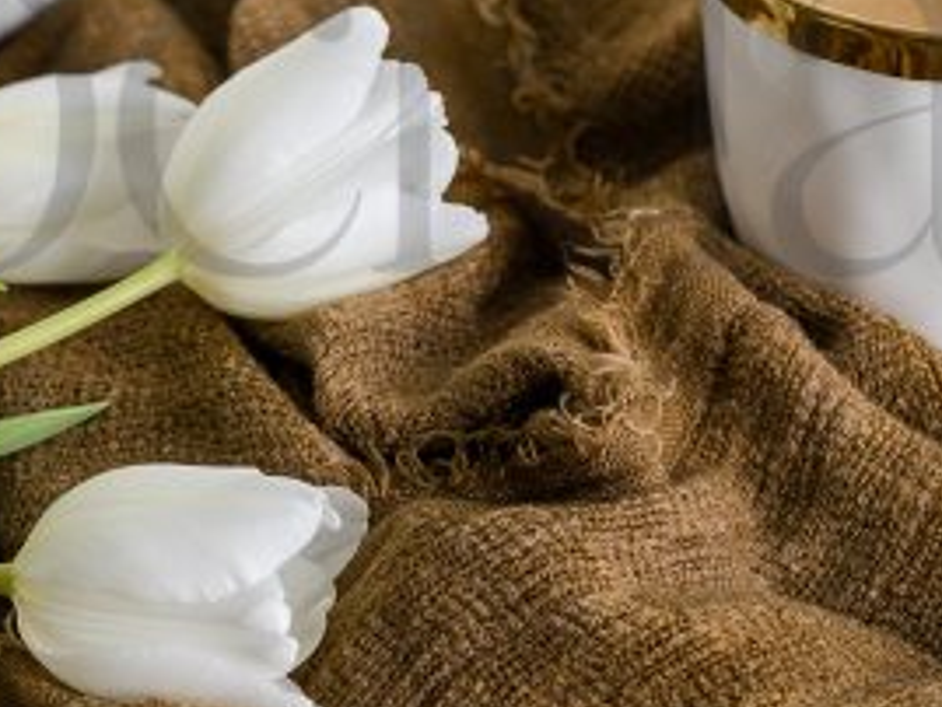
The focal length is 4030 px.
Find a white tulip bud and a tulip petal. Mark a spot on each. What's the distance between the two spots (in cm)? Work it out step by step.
White tulip bud: at (187, 586), depth ≈ 57.4 cm
Tulip petal: at (169, 537), depth ≈ 57.7 cm
Gap across the image ≈ 0.7 cm
Depth gap = 57.7 - 57.4 = 0.3 cm
Distance = √(gap across the image² + depth gap²) = √(0.7² + 0.3²) = 0.8 cm
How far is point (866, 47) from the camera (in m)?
0.620
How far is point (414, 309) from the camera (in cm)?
66.1
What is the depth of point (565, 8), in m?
0.733
